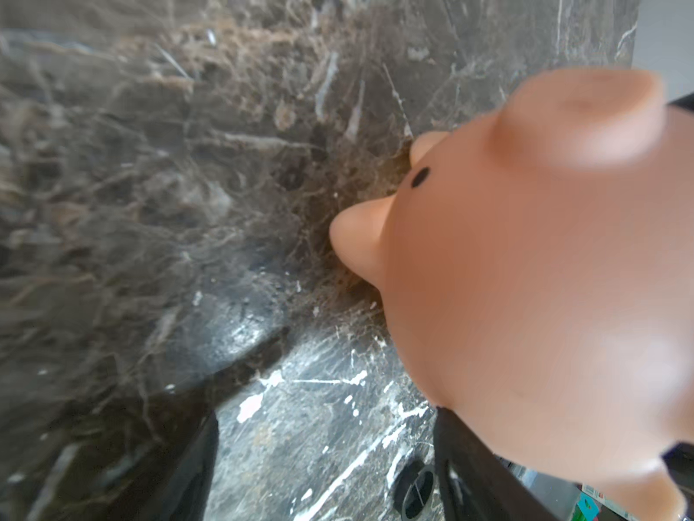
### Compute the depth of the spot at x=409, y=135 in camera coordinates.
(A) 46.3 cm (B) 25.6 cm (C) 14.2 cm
C

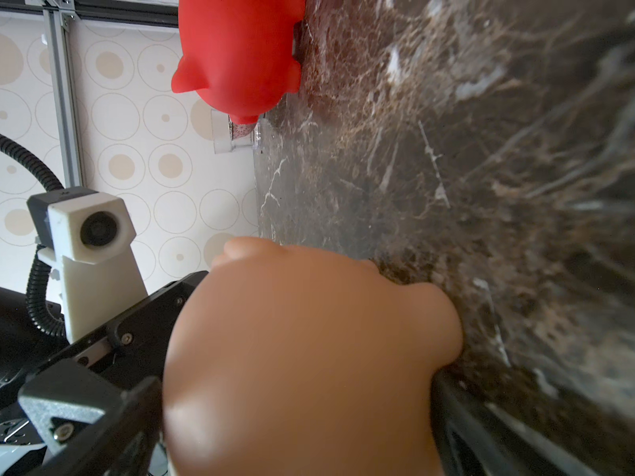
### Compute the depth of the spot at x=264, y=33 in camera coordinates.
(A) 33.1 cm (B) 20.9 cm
B

